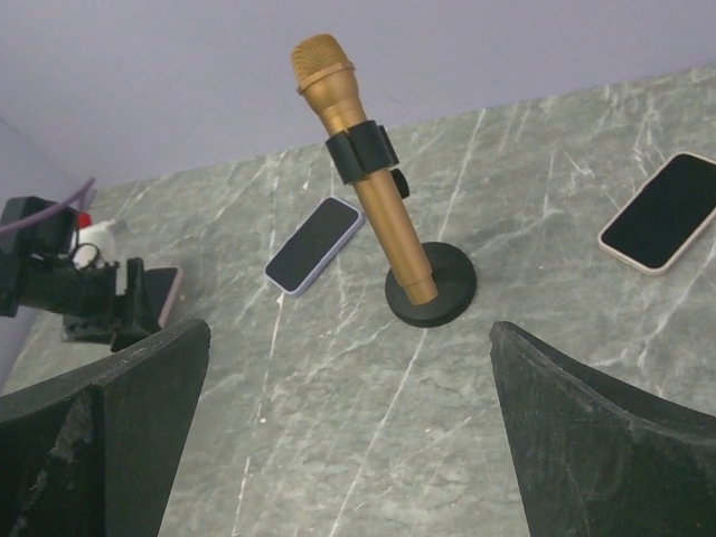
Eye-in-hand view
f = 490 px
(1) Looking at the picture, what's the actual width of the phone at pixel <661, 220>?
Solution: approx. 3.0 inches
(2) At what distance from the camera does the phone at pixel <661, 220> appear?
Solution: approx. 20.1 inches
